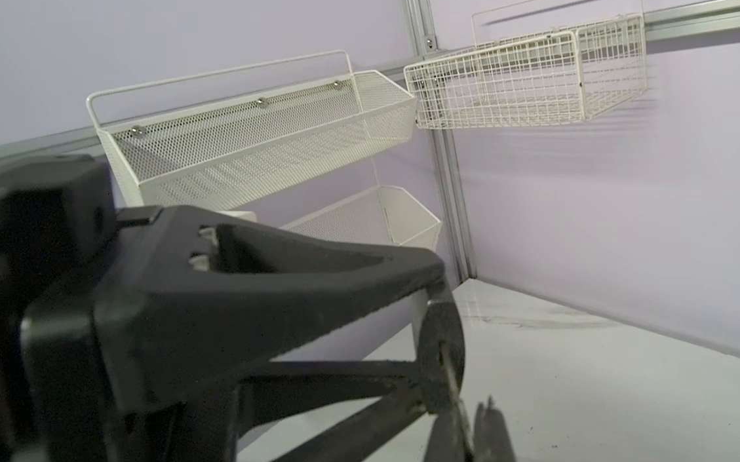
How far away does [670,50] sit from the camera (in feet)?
1.434

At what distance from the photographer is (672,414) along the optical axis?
1.478 ft

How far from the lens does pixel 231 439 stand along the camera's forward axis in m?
0.125

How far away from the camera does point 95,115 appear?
1.726 ft

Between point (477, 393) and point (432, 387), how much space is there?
0.497m

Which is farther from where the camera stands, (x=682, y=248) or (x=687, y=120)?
(x=682, y=248)

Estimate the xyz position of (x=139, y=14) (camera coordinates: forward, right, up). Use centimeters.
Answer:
(54.3, -25.2, 23.1)

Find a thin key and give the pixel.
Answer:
[451,380]

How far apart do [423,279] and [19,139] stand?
1.737 feet

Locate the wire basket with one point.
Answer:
(527, 82)

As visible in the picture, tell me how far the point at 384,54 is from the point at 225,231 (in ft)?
2.138

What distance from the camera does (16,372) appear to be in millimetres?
92

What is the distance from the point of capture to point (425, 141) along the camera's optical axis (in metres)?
0.806

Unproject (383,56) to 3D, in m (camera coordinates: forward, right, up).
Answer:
(0.722, 0.025, 0.272)

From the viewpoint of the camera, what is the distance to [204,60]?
58.3cm

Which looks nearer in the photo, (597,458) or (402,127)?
(597,458)

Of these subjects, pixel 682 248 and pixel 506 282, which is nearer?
pixel 682 248

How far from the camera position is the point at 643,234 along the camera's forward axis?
553 millimetres

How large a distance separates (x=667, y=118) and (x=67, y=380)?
57.9cm
